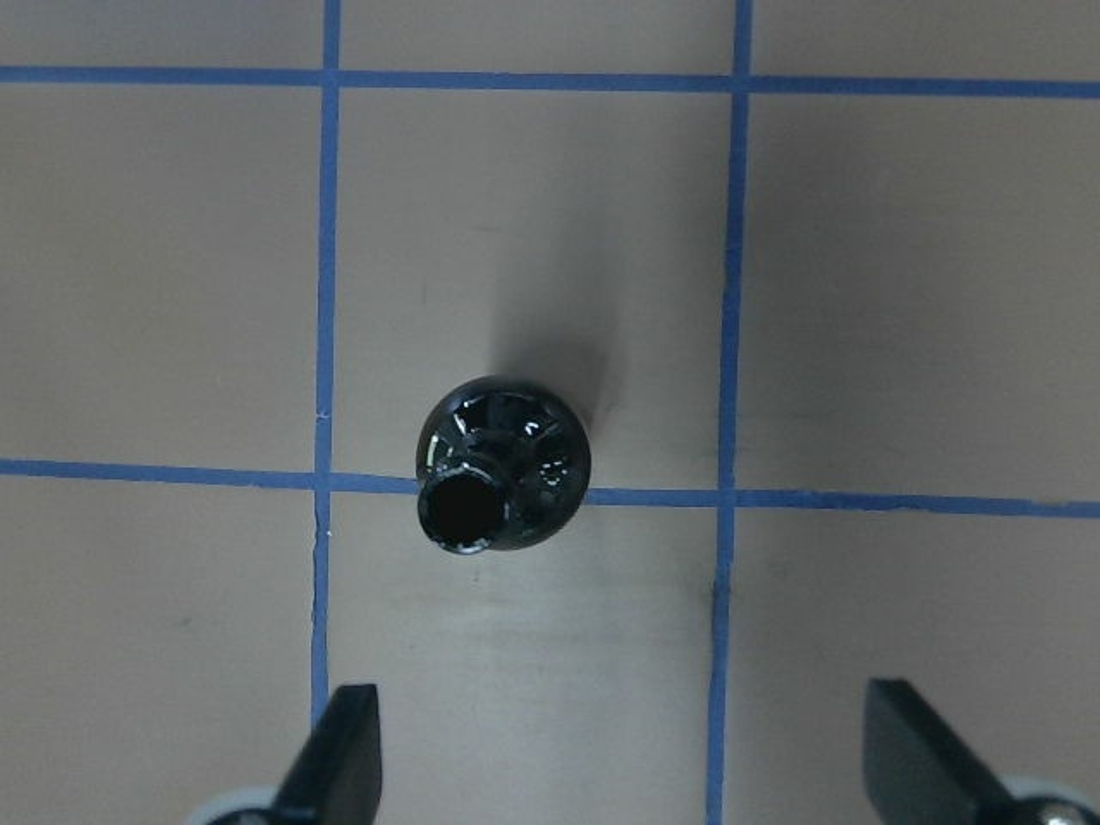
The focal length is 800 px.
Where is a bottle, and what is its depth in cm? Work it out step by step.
Position in the image: (499, 428)
Opposite edges: (416, 465), (590, 465)
Span in the image = 590 − 416 = 174 px
Actual span ≈ 7.0 cm
Distance = focal length × actual span / span in the image = 800 × 7.0 / 174 = 32.2 cm
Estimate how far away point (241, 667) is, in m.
0.487
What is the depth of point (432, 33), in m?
0.462
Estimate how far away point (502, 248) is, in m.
0.467
